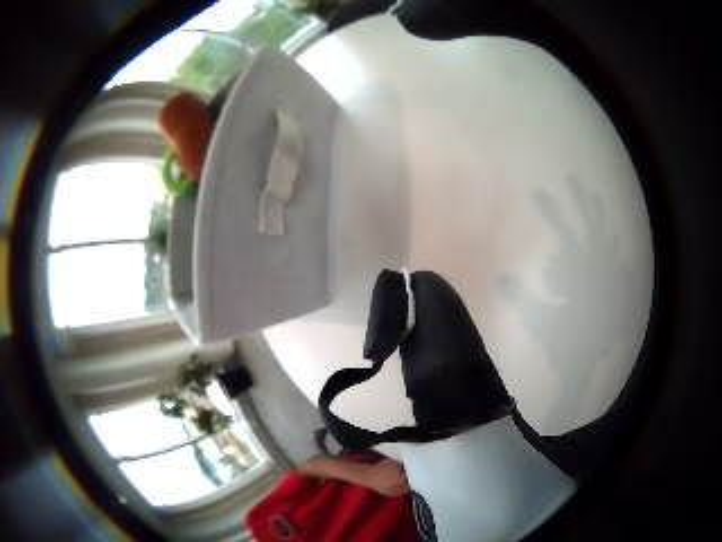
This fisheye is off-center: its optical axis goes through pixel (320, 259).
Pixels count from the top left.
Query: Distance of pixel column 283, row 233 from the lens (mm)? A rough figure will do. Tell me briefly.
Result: Maybe 182 mm.
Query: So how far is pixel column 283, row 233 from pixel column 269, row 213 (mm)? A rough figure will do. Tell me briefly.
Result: It comes to 27 mm.
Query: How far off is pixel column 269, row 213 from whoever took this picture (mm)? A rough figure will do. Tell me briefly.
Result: The camera is 164 mm from pixel column 269, row 213.
